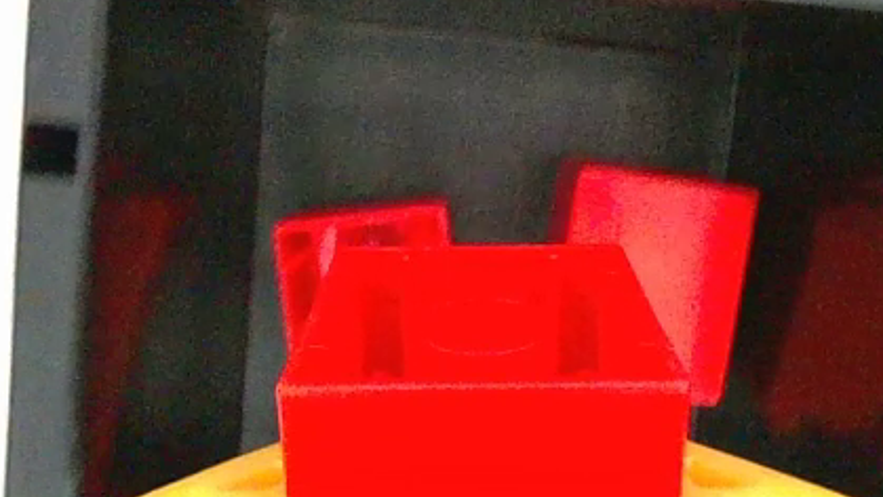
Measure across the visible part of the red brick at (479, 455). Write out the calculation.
True size ~ 2.7 cm
Opposite edges: (283, 455), (681, 455)
Size in the image = 681 - 283 = 398 px
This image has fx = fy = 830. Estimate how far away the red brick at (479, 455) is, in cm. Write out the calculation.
Distance = focal length * true size / size in the image = 830 * 2.7 / 398 = 5.6 cm
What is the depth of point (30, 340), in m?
0.100
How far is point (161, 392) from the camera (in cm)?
12.8
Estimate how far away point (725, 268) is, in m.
0.143
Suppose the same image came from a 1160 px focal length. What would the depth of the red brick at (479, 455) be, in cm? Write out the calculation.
Distance = focal length * true size / size in the image = 1160 * 2.7 / 398 = 7.9 cm
